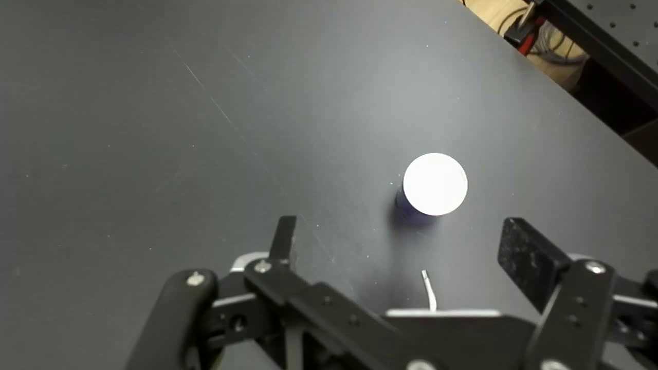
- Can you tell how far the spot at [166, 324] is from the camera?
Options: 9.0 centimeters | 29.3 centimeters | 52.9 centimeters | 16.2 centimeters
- 9.0 centimeters
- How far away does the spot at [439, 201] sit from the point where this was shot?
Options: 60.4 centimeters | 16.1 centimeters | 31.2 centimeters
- 31.2 centimeters
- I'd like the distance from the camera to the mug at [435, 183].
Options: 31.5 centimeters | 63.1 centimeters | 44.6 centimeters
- 31.5 centimeters
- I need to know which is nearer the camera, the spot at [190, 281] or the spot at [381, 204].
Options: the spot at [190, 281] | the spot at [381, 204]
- the spot at [190, 281]
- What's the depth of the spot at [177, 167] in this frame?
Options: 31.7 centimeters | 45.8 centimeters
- 45.8 centimeters
